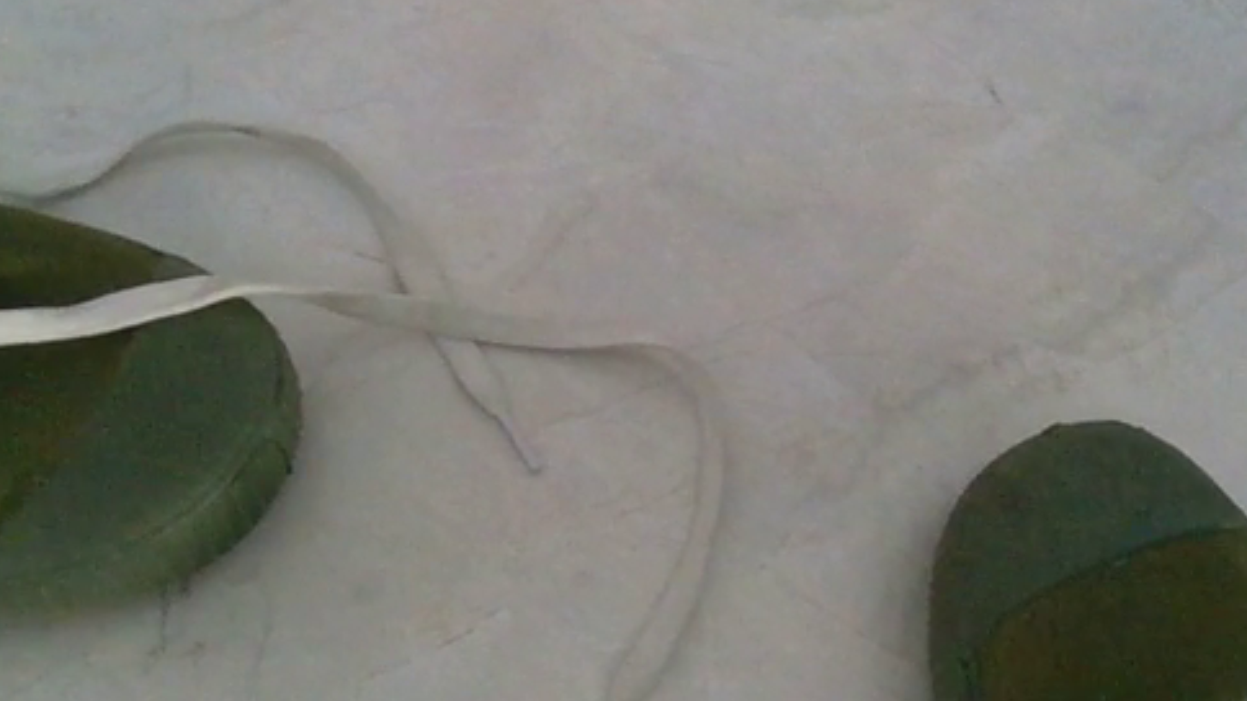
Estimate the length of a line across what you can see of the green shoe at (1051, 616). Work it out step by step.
Actual size ≈ 9.0 cm
Opposite edges: (932, 680), (1244, 514)
Size in the image = √((1244 − 932)² + (680 − 514)²) = 353 px
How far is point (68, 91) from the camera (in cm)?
30.8
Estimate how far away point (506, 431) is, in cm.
27.4
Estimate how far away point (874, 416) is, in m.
0.292
